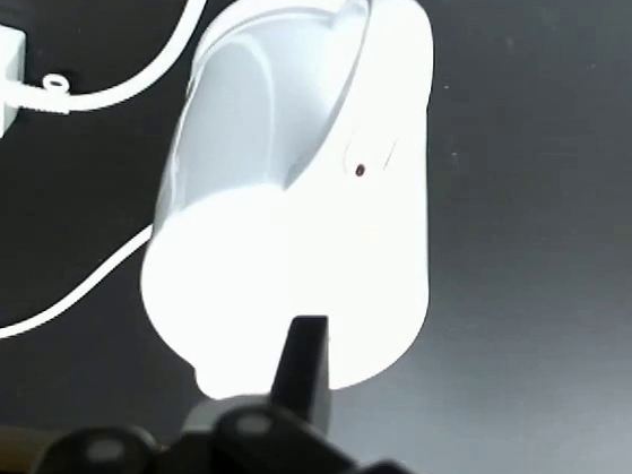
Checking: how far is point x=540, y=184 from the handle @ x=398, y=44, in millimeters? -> ~240 mm
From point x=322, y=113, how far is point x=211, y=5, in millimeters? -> ~141 mm
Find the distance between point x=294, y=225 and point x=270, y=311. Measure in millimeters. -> ~47 mm
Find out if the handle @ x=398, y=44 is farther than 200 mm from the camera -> yes
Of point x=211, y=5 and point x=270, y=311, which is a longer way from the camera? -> point x=211, y=5
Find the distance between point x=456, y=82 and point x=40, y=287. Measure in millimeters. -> ~329 mm
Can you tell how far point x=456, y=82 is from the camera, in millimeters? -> ~481 mm
